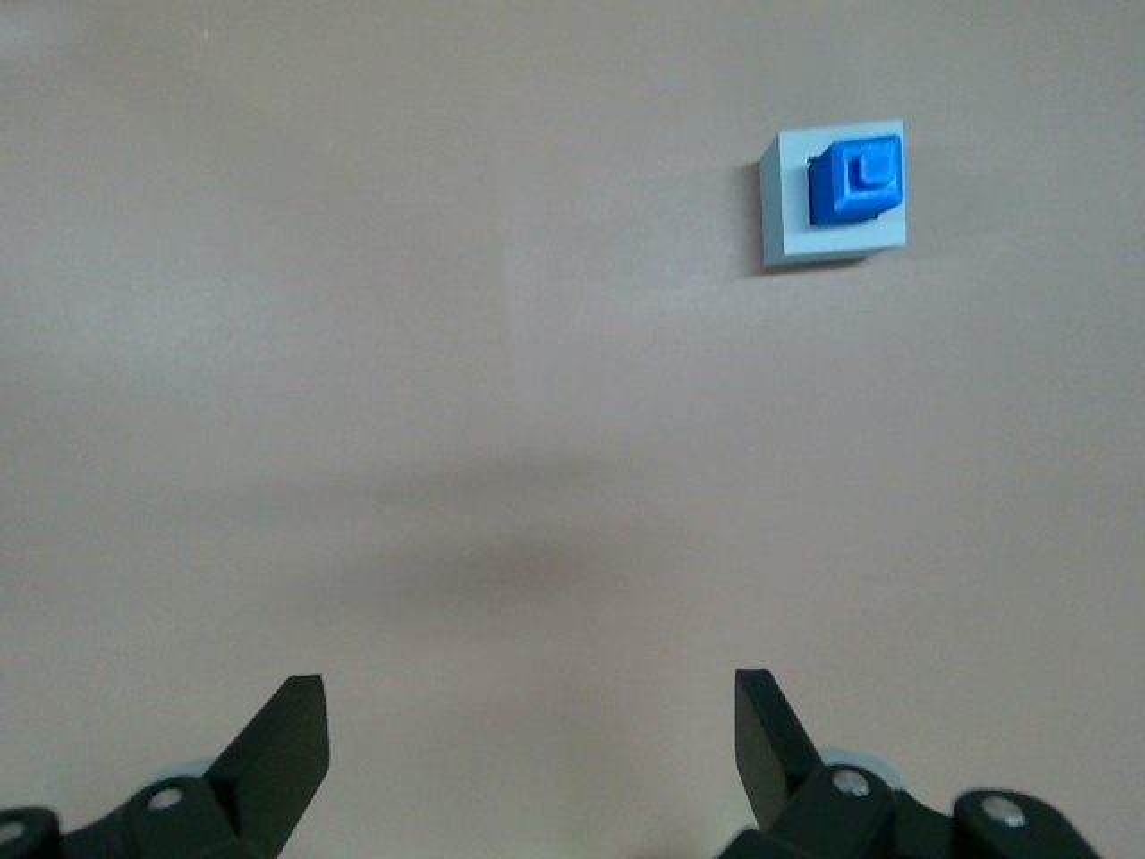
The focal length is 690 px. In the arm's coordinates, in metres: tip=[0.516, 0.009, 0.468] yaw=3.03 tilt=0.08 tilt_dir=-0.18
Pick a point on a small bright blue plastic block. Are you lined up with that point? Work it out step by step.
Small bright blue plastic block: pixel (856, 178)
Spot straight below the gripper: (612, 424)
Offset right in the picture ≈ 0.175 m
Offset up in the picture ≈ 0.183 m
Picture right, in the arm's axes = (cos(yaw), sin(yaw)) = (cos(3.03), sin(3.03)) = (-0.994, 0.111)
Picture up, in the arm's axes = (-sin(yaw), cos(yaw)) = (-0.111, -0.994)
Move = offset right × picture right + offset up × picture up = 0.175 × (-0.994, 0.111) + 0.183 × (-0.111, -0.994) = (-0.194, -0.162) m
New position = tip + move = (0.516, 0.009) + (-0.194, -0.162) = (0.322, -0.153) m
Distance to move = √((-0.194)² + (-0.162)²) = 0.253 m
Lined up (within 0.02 m)? 0.253 ≥ 0.02, so no
